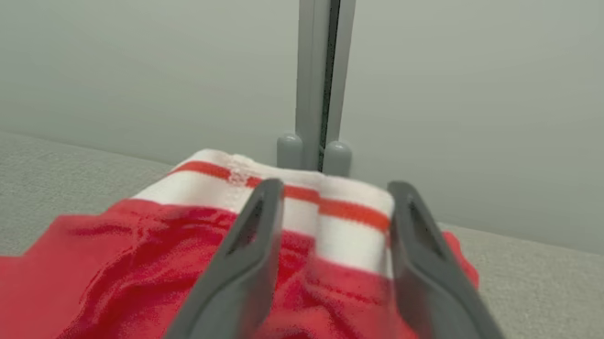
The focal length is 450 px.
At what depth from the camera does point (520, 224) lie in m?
0.62

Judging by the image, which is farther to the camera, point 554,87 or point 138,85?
point 138,85

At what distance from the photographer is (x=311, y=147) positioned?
2.140ft

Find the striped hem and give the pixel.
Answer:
[343,206]

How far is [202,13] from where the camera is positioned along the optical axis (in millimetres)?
575

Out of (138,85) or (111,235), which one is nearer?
(111,235)

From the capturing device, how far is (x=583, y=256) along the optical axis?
32.8cm

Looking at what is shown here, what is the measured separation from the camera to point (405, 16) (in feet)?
1.66

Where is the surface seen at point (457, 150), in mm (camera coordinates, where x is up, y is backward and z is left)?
(26, -584, -208)

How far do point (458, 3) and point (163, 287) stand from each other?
0.46 metres

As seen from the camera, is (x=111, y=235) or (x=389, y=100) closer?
(x=111, y=235)

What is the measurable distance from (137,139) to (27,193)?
0.39 meters

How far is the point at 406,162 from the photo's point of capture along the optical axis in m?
0.62

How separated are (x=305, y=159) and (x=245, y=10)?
221 millimetres

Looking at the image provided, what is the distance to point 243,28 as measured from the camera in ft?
1.87

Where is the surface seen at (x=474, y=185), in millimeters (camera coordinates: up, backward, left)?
(-22, -606, -239)

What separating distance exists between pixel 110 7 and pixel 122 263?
22.65 inches

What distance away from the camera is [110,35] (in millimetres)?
633
